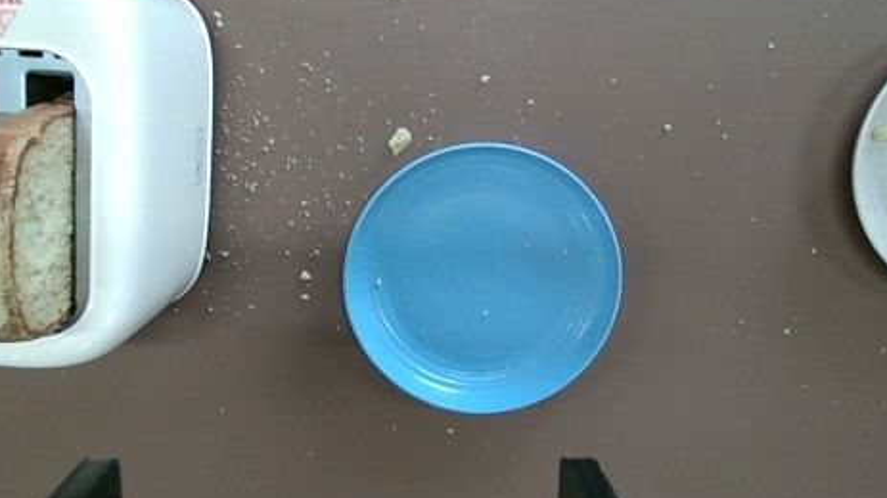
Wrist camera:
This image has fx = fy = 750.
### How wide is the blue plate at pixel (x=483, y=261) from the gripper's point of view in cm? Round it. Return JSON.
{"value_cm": 20}

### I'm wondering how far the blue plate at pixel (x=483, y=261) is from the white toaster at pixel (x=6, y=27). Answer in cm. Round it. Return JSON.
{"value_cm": 34}

